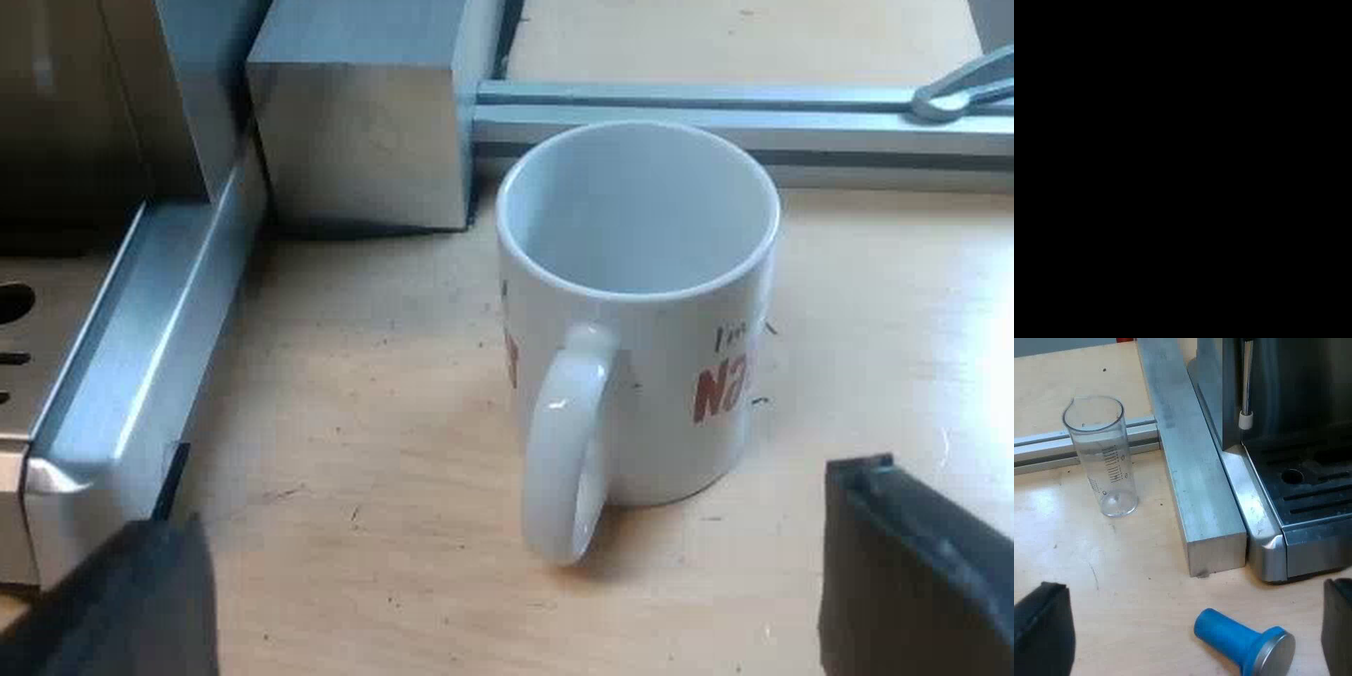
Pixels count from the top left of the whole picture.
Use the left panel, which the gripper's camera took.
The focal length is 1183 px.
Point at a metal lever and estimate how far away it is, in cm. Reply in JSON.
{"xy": [1001, 74], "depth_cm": 46.3}
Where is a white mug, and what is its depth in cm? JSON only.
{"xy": [638, 328], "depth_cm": 31.9}
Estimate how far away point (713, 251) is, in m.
0.373
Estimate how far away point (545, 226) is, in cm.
37.0
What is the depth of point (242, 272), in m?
0.439
